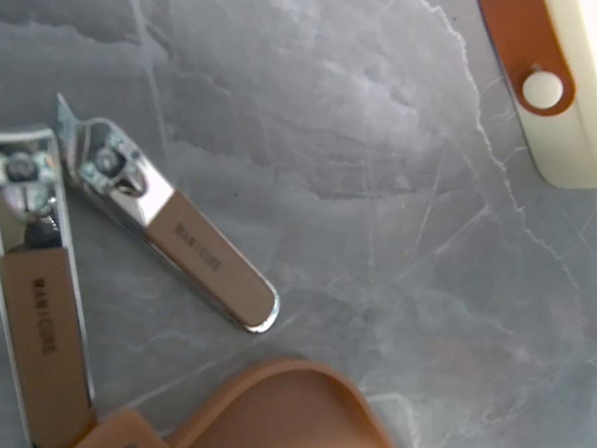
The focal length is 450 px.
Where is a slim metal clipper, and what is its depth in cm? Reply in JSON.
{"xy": [111, 171], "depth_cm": 8.2}
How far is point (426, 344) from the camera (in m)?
0.141
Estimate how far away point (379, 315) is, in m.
0.130
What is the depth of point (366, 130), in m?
0.120
